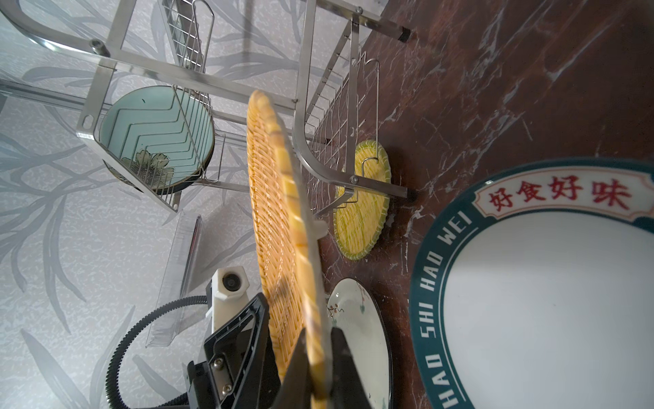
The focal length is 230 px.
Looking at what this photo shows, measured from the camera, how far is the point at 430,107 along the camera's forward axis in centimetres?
27.0

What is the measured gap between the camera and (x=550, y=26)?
16.6 centimetres

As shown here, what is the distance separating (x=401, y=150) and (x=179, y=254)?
690mm

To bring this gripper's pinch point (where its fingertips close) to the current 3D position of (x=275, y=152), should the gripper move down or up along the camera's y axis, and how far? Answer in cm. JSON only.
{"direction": "up", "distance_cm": 6.8}

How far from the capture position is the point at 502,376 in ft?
0.519

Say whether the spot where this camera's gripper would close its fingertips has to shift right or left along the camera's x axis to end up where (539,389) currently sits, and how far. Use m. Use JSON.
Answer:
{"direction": "right", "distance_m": 0.135}

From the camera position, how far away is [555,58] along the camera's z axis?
6.33 inches

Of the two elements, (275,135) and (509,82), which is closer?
(275,135)

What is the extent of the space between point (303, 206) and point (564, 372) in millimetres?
178

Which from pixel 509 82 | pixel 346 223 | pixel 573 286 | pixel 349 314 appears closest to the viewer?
pixel 573 286

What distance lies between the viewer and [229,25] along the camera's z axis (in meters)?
0.508

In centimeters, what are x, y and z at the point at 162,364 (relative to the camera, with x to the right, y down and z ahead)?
(-47.1, 44.7, 69.5)

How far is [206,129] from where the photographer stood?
1.443 feet

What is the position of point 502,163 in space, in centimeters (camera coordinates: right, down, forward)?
(14.8, -3.3, 18.5)

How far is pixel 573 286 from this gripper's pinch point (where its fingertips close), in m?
0.151

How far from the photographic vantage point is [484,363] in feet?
0.557

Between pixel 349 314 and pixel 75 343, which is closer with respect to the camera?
pixel 349 314

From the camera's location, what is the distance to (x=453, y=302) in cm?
20.0

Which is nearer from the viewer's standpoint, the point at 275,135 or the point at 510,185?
the point at 275,135

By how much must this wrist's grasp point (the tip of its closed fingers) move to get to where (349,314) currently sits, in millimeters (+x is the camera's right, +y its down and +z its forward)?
(50, 111, 273)

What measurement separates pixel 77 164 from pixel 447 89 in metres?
1.030

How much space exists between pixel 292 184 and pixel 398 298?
0.839ft

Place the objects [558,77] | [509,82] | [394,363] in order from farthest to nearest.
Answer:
[394,363] > [509,82] > [558,77]

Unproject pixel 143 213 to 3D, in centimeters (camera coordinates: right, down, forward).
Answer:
(-58.1, 2.2, 76.4)

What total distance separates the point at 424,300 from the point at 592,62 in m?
0.196

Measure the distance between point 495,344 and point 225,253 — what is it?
799mm

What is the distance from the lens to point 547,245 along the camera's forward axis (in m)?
0.144
